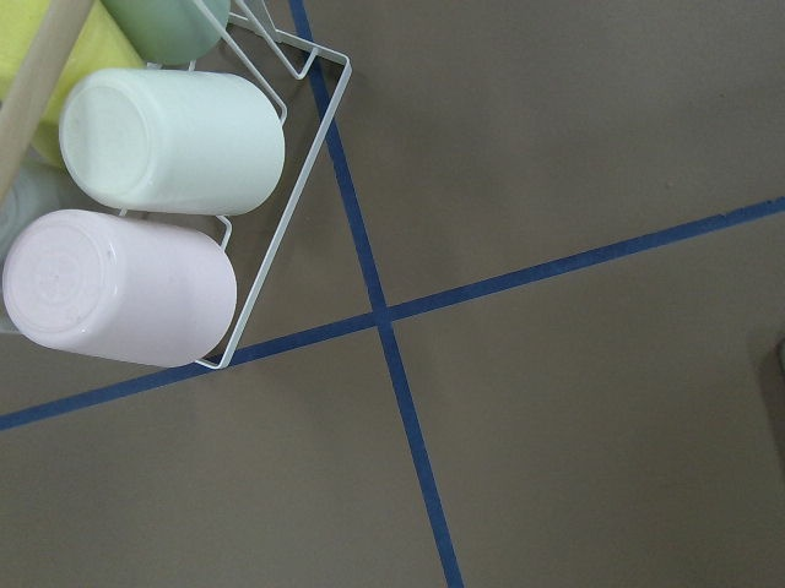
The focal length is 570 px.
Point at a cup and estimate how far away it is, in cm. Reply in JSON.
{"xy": [99, 284], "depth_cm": 22.7}
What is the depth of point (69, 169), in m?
0.246
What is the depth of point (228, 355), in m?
0.380
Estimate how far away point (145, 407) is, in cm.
38.5
